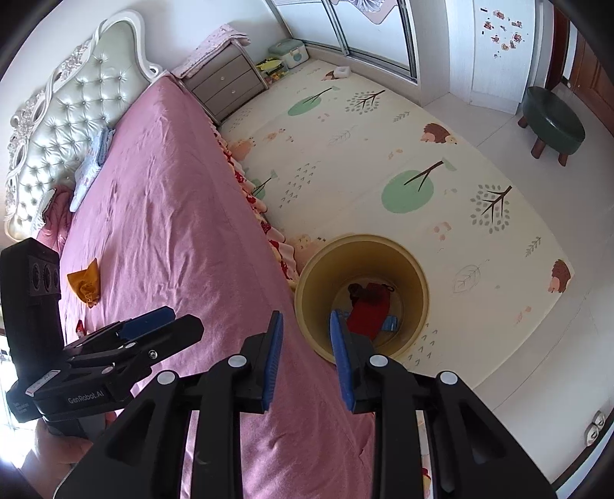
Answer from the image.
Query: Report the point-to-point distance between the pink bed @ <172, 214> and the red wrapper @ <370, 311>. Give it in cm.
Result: Between the pink bed @ <172, 214> and the red wrapper @ <370, 311>, the distance is 57 cm.
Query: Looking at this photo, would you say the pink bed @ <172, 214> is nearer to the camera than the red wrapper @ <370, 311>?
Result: yes
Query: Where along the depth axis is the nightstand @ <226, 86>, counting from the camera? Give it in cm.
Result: Seen from the camera, the nightstand @ <226, 86> lies at a depth of 115 cm.
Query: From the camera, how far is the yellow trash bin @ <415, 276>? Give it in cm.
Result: The camera's distance to the yellow trash bin @ <415, 276> comes out to 47 cm.
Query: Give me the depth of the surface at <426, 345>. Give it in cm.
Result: The distance from the camera to the surface at <426, 345> is 62 cm.
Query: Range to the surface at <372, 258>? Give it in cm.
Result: The surface at <372, 258> appears at a camera distance of 59 cm.
